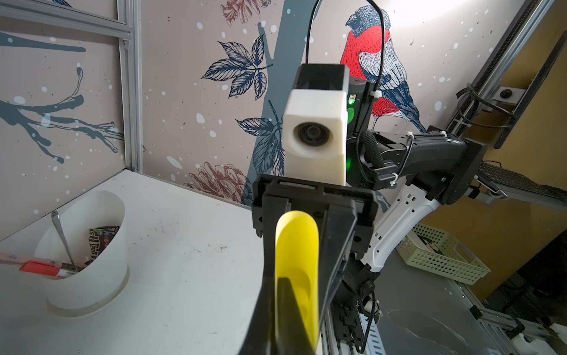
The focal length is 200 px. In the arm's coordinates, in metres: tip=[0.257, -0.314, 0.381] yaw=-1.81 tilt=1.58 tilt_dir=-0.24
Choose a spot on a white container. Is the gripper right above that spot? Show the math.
White container: pixel (77, 295)
Where the gripper would land: below the image
Offset right in the image: about -0.262 m
Offset up in the image: about 0.144 m
Image right, in the arm's axes = (cos(yaw), sin(yaw)) = (cos(-1.81), sin(-1.81)) = (-0.237, -0.972)
Image up, in the arm's axes = (-sin(yaw), cos(yaw)) = (0.972, -0.237)
Move = offset right * image right + offset up * image up = -0.262 * (-0.237, -0.972) + 0.144 * (0.972, -0.237) = (0.202, 0.221) m
Target = tip + move = (0.257, -0.314) + (0.202, 0.221) = (0.459, -0.093) m
Length of the move = sqrt(0.202^2 + 0.221^2) = 0.299 m
Lined up (within 0.02 m)? 0.299 >= 0.02, so no
